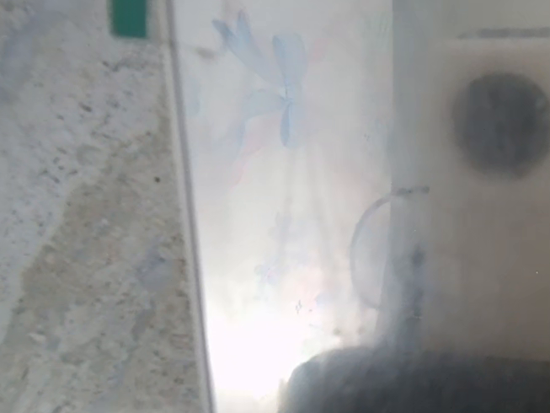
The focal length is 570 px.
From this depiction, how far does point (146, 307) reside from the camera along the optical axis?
133mm

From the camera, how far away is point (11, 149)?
0.444ft

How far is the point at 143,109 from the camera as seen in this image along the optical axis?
0.13 m

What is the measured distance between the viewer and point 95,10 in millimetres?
131

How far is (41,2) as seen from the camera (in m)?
0.13

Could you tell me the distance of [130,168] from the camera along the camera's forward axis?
0.434ft

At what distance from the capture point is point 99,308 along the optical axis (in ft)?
0.44

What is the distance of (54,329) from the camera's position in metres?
0.14

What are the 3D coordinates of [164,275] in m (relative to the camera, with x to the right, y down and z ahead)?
(-0.021, 0.014, 0.133)

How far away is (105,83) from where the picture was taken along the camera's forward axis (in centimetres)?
13.2
